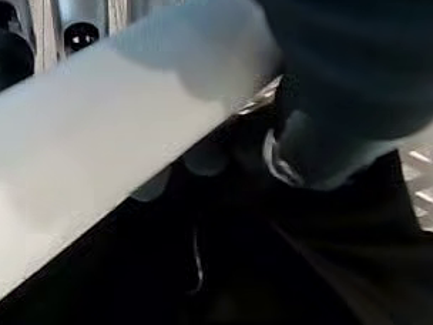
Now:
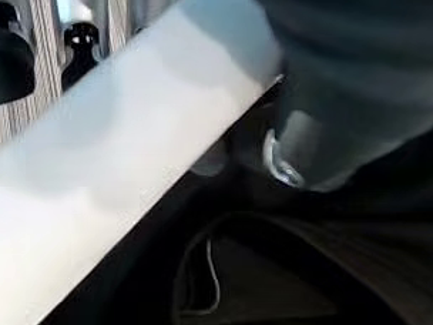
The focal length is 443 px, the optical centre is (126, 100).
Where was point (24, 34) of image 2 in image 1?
on the gripper
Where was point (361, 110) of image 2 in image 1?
on the gripper
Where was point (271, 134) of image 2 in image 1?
on the gripper
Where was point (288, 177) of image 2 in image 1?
on the gripper
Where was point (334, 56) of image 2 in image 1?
on the gripper
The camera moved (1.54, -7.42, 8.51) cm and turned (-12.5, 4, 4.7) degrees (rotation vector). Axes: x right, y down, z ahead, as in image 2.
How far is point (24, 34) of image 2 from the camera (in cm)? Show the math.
In image 1: it moves with the camera, so can't triangulate
Depth ≈ 13.8 cm
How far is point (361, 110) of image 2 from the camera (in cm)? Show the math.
In image 1: it moves with the camera, so can't triangulate
Depth ≈ 7.7 cm
